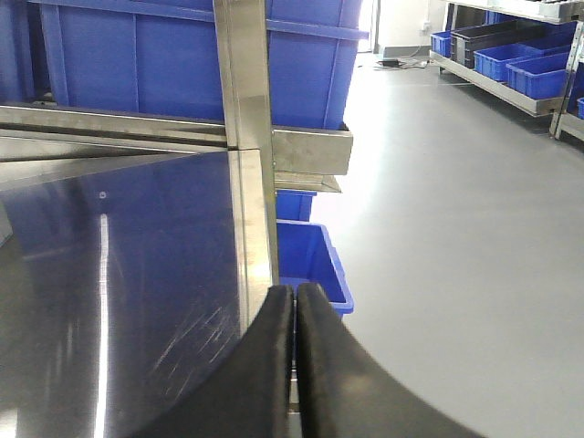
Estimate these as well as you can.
(1) If I drew a straight line from the spot at x=388, y=155 to the spot at x=52, y=139, how long would it be (mm)? Roughly is fine. Write numbers in words.
Solution: two thousand one hundred ninety-five millimetres
(2) How far does the spot at x=163, y=383 lie from the point of view of this shot (mm)? Roughly is fine. Write numbers in words.
Solution: two hundred eighty-four millimetres
(3) Report the depth value at the spot at x=568, y=69. Give it in mm. Roughly is fine. Write numbers in words.
Solution: two thousand six hundred fifty-seven millimetres
(4) How far apart are the spot at x=197, y=89 and the spot at x=109, y=421 in real space, point to point (mm)? Roughly is fine. Write numbers in words.
Solution: five hundred seventeen millimetres
(5) the depth at the spot at x=109, y=421 (mm)? Roughly is fine. Write numbers in words.
Solution: two hundred sixty-one millimetres
